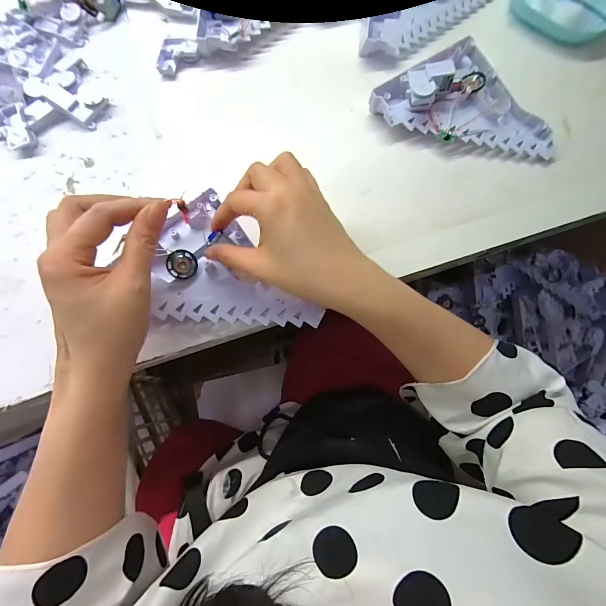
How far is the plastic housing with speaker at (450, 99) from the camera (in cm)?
35.0
